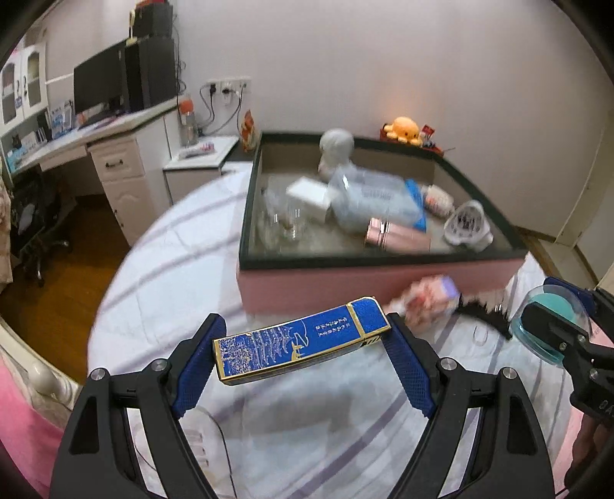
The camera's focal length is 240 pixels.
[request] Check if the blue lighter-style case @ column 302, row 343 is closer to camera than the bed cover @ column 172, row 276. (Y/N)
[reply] Y
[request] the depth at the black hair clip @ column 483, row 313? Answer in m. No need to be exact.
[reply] It's about 0.17 m away.
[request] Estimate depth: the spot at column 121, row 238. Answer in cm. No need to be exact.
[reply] The depth is 119 cm.
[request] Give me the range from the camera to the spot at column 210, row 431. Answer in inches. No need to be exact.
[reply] Around 4 in.
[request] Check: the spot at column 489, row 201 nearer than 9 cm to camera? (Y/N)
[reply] N
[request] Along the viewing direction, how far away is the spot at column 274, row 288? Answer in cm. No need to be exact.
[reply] 14 cm or so.
